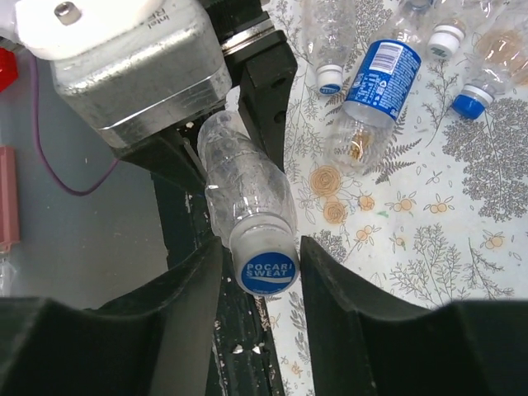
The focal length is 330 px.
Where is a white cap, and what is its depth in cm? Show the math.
Position in the image: (328, 73)
Edge pixels: (329, 65), (329, 94)
Size in pixels = 94 - 65 = 29 px
Actual size ~ 3.2 cm
Distance from the camera = focal length * actual size / size in pixels = 330 * 3.2 / 29 = 36.4 cm
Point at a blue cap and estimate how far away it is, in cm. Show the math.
Position in the image: (466, 106)
Edge pixels: (455, 100), (481, 113)
Size in pixels = sqrt((481 - 455)**2 + (113 - 100)**2) = 29 px
Actual size ~ 2.8 cm
Distance from the camera = focal length * actual size / size in pixels = 330 * 2.8 / 29 = 31.9 cm
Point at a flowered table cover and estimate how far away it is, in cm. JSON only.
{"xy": [431, 227], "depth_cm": 35.7}
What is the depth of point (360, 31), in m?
0.413
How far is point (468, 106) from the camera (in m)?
0.329
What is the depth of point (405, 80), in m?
0.347
